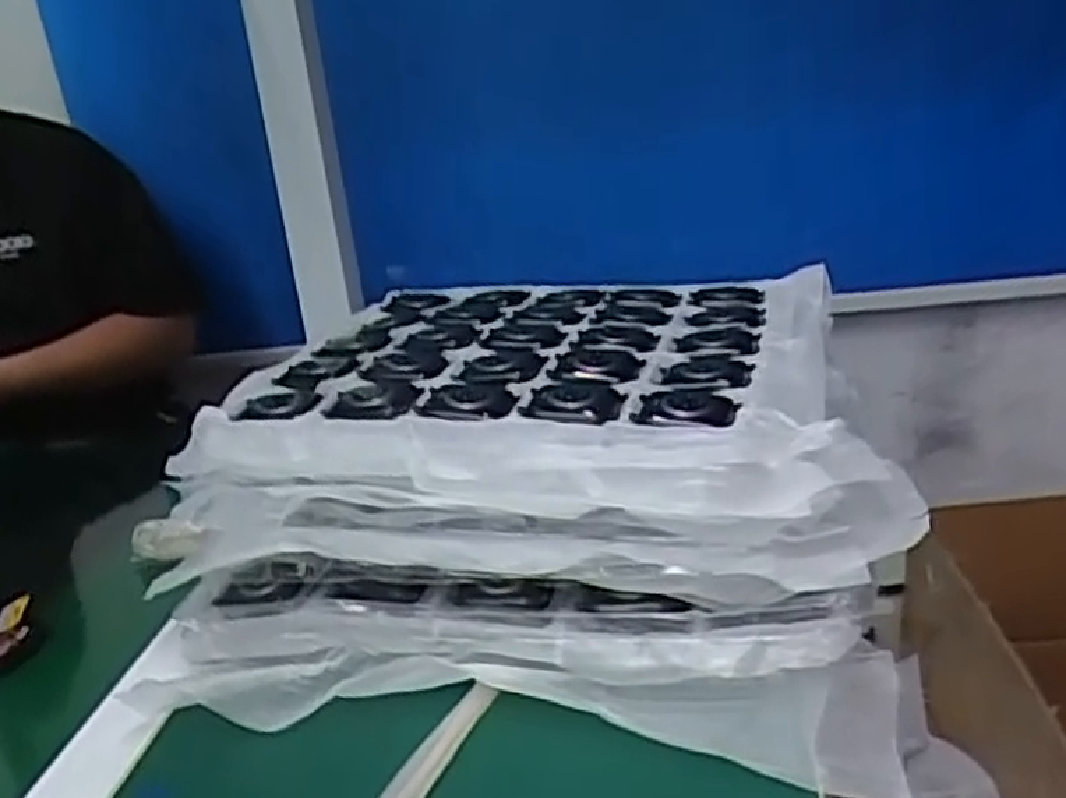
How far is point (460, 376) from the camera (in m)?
0.53
